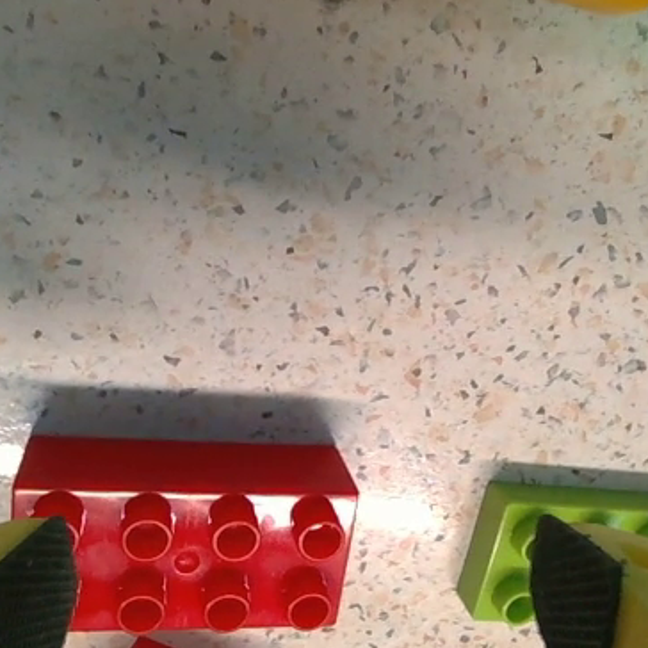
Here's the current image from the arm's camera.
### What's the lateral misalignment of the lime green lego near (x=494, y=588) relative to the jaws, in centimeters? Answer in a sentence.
In the left-right direction, the lime green lego near (x=494, y=588) is displaced from the claw by 4 cm to the right.

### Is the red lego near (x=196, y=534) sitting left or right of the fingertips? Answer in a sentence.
To grasp the red lego near (x=196, y=534), the jaws have to slide left.

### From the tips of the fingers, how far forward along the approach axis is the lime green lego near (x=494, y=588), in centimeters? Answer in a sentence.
In the gripper's forward direction, the gap from the tips to the lime green lego near (x=494, y=588) measures 4 cm.

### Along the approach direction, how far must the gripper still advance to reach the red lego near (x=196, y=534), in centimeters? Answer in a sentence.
The fingertips would draw level with the red lego near (x=196, y=534) after a forward move of 3 cm.

